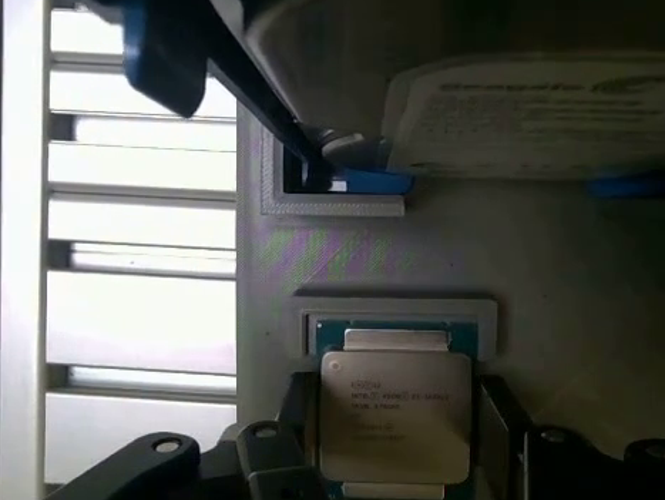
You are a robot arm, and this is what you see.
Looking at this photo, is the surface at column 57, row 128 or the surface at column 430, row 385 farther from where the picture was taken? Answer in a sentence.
For the surface at column 57, row 128 versus the surface at column 430, row 385, the deeper object is the surface at column 57, row 128.
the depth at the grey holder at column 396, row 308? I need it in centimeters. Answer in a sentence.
Looking through the camera, the grey holder at column 396, row 308 is about 15.6 cm away.
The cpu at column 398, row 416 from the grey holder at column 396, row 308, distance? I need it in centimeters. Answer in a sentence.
Measured in 3D, the distance from the cpu at column 398, row 416 to the grey holder at column 396, row 308 is 2.9 cm.
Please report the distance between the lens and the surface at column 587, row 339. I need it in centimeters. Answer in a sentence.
The depth of the surface at column 587, row 339 is 16.3 cm.
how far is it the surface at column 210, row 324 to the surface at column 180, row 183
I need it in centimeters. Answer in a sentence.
Measured in 3D, the distance from the surface at column 210, row 324 to the surface at column 180, row 183 is 4.5 cm.
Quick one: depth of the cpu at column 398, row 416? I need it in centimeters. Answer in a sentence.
The cpu at column 398, row 416 has a depth from the camera of 15.4 cm.
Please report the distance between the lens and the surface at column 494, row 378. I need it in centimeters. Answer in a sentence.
The surface at column 494, row 378 lies at roughly 15.0 cm from the camera.
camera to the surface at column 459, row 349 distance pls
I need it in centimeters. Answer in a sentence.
The z-distance from the camera to the surface at column 459, row 349 is 15.6 cm.
